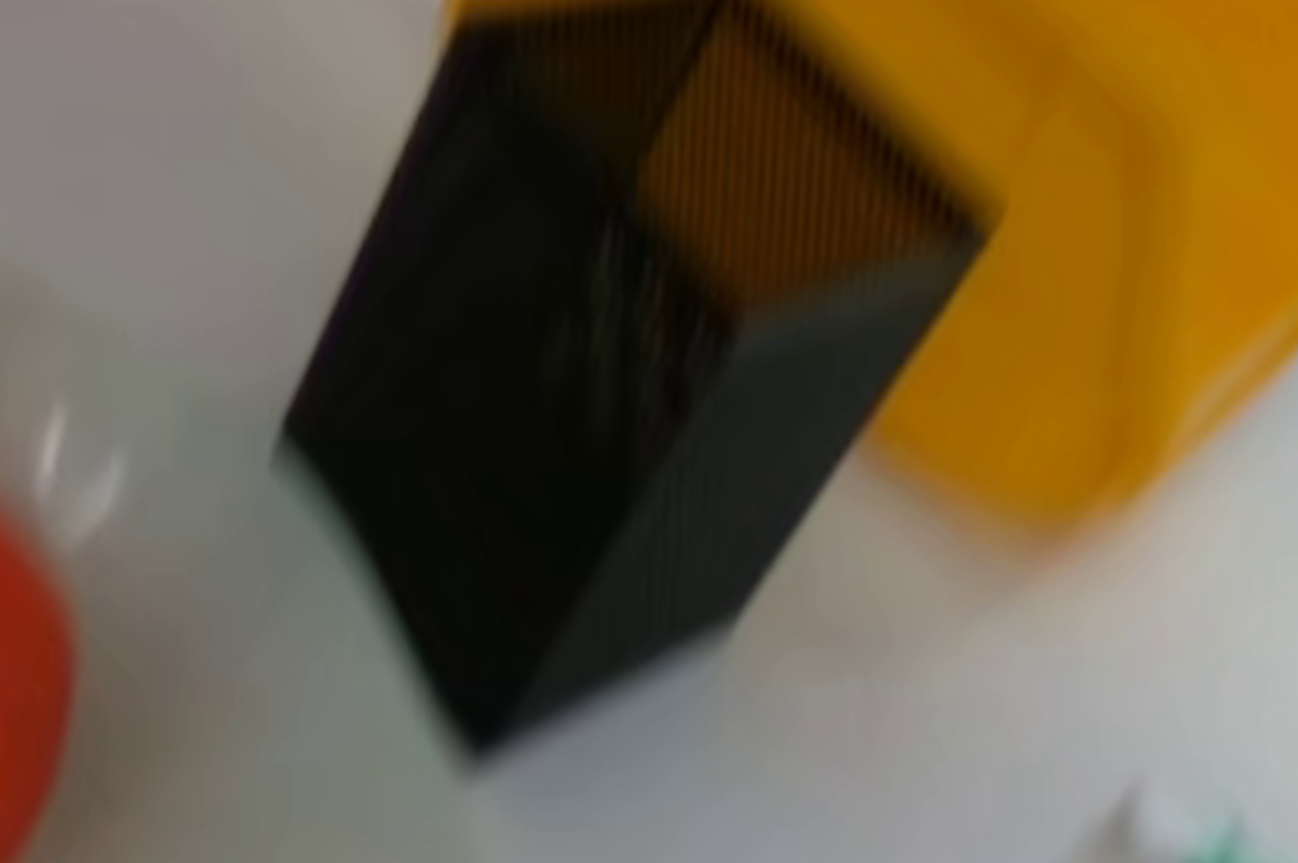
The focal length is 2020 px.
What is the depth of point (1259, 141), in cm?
51.3
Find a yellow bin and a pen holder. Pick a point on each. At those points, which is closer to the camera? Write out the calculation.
Yellow bin: pixel (1077, 74), depth ≈ 39.4 cm
Pen holder: pixel (645, 340), depth ≈ 30.5 cm
Compare the depths: 30.5 < 39.4
Closer: pen holder
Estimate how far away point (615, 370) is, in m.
0.311
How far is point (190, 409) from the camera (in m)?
0.343
